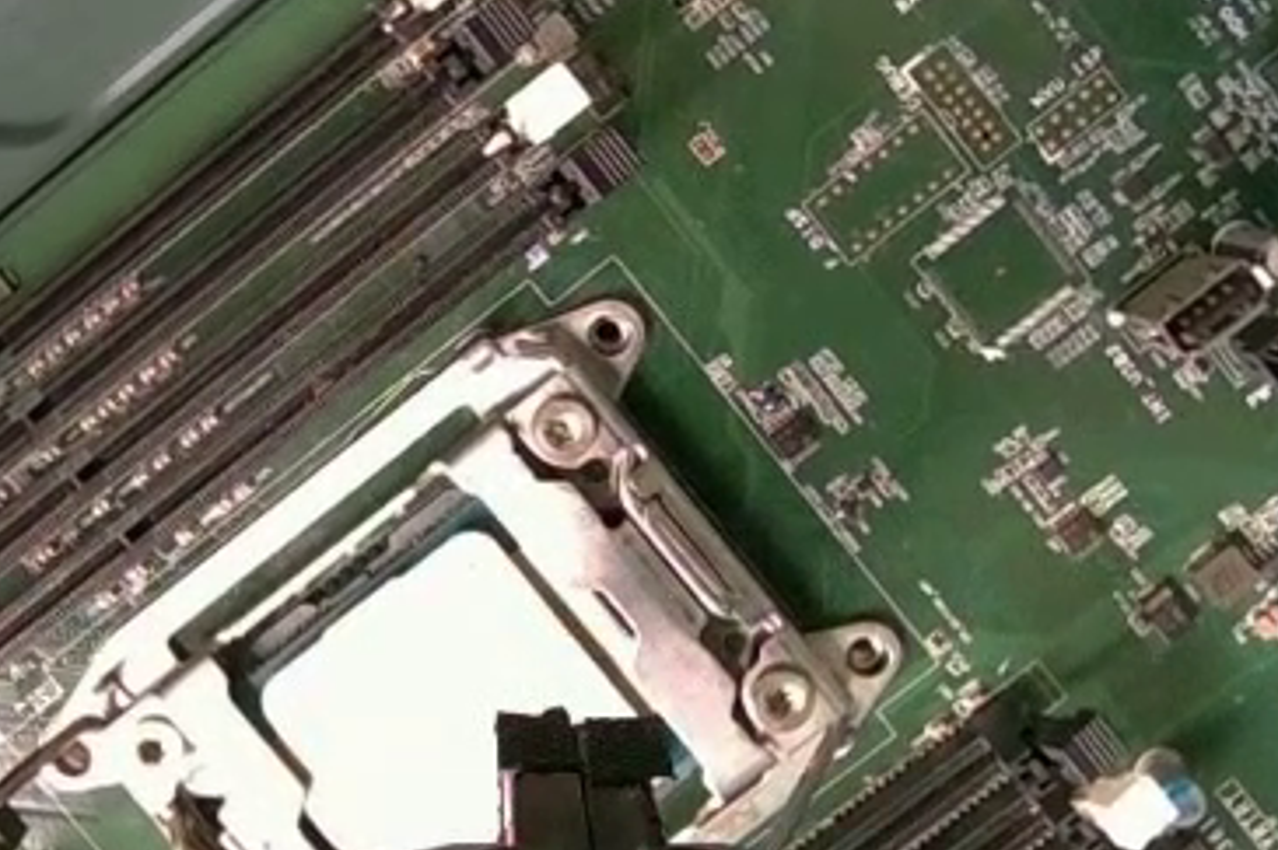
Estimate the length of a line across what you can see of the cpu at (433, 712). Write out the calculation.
Actual size ≈ 4.3 cm
Edge pixels: (308, 818), (552, 613)
Size in the image = sqrt((552 - 308)^2 + (818 - 613)^2) = 319 px
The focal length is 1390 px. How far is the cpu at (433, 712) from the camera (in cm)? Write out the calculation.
Depth = focal length * actual size / size in the image = 1390 * 4.3 / 319 = 18.7 cm
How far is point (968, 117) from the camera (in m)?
0.182
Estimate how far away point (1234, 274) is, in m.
0.170
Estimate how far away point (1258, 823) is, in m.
0.188
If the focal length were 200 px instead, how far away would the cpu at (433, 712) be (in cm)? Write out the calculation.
Depth = focal length * actual size / size in the image = 200 * 4.3 / 319 = 2.7 cm
